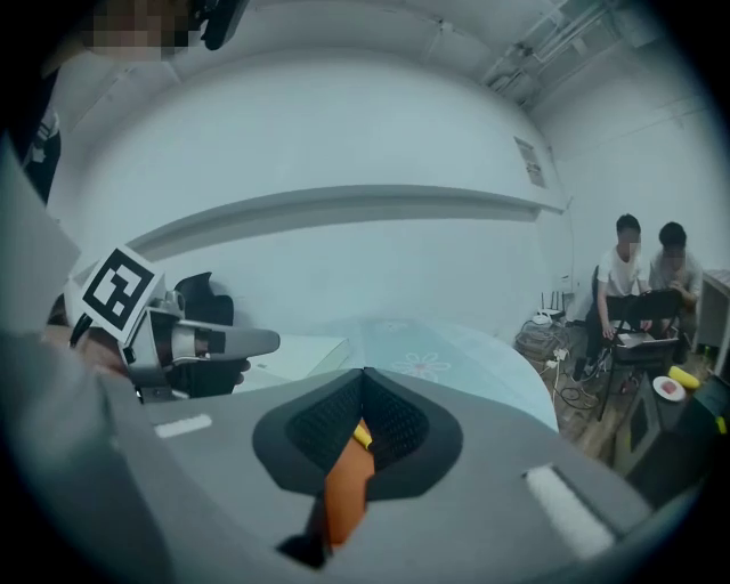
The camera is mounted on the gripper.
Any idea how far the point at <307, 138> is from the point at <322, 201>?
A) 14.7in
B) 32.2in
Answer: A
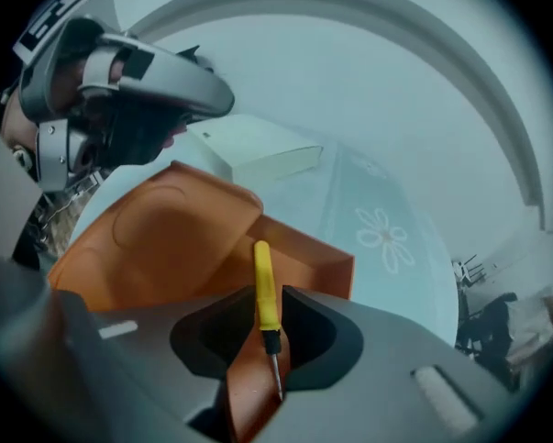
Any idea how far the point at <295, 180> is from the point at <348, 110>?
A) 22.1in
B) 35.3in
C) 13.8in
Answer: A
